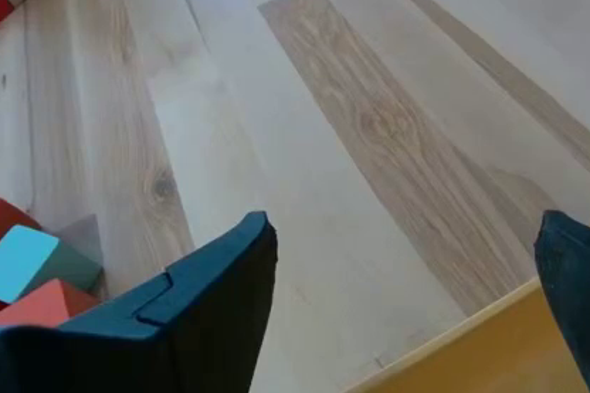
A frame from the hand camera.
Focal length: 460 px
For the blue block at (33, 258), give the up-or-down offset from the gripper's boresight in the wrist image. In mm, please.

52 mm down

teleop check: sideways distance from claw to the blue block at (33, 258), in mm?

150 mm to the left

Tool tip moves 34 mm along its heading. Still short of the blue block at (33, 258) afterwards? Write 1 for yes and 0 for no.

1

